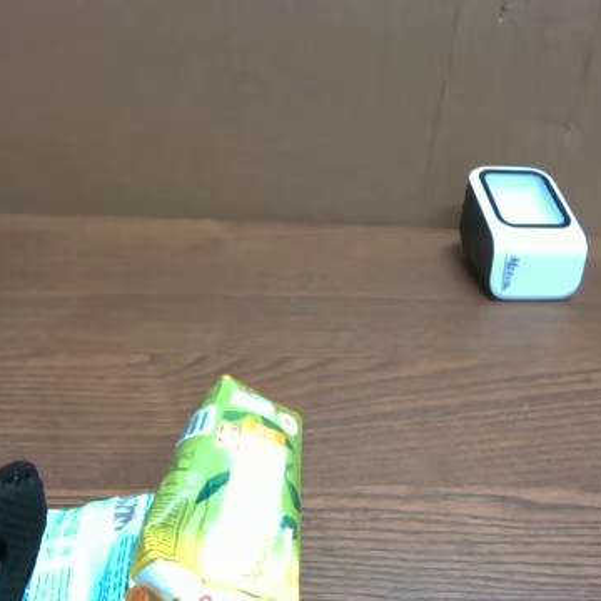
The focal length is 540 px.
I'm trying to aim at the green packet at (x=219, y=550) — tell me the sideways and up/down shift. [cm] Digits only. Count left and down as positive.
+4.0, +11.7
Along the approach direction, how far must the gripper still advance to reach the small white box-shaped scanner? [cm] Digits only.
39.3
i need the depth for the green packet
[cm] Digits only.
22.2
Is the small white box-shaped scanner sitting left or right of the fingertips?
right
